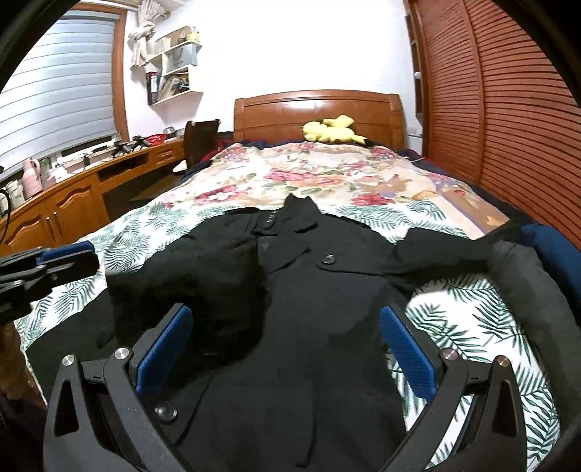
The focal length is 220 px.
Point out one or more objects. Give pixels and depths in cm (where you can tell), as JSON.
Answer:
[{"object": "headboard", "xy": [316, 108], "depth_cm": 149.4}, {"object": "bed", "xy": [472, 326]}, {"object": "yellow soft toy", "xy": [330, 132], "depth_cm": 140.8}, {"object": "big black coat", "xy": [309, 290], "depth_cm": 30.0}]

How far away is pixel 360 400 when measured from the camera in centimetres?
14.3

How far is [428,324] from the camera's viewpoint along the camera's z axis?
22.7 centimetres

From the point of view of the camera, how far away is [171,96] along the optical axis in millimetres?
1440

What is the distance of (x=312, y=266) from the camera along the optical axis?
350 mm

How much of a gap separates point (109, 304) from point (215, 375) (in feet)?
0.70

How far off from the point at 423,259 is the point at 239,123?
5.889 feet

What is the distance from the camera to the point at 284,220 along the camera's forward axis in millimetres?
480

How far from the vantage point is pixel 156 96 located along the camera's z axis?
1444 mm

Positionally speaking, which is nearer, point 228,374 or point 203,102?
point 228,374

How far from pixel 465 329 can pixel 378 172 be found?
2.641ft

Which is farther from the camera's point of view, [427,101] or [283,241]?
[427,101]

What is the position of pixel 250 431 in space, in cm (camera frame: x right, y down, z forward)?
(-2.8, 15.1, 13.1)

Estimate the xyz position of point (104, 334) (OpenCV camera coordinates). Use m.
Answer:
(-0.238, 0.119, 0.205)

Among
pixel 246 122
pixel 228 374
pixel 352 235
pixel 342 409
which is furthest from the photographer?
pixel 246 122

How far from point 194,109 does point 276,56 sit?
87.3 centimetres

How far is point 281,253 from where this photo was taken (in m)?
0.39

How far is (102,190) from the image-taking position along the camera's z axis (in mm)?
925
